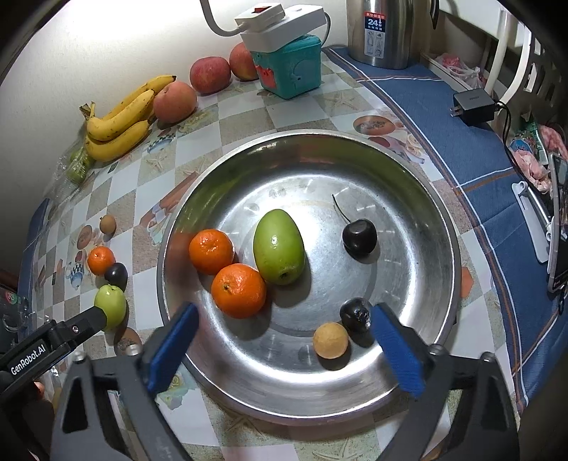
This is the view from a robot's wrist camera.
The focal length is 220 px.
the metal bowl located at (408, 170) vs pixel (396, 350), which is further away
Format: JSON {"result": "metal bowl located at (408, 170)"}
How far from the camera would you say pixel (315, 304) is? Answer in meters. A rough figure will do. Format: JSON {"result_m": 0.16}
From where this photo was taken, how far away is pixel (109, 222)? Answer in meters. A rough figure will do. Format: JSON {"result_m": 0.21}
Pixel (376, 132): less than 0.4 m from camera? Format: JSON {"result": true}
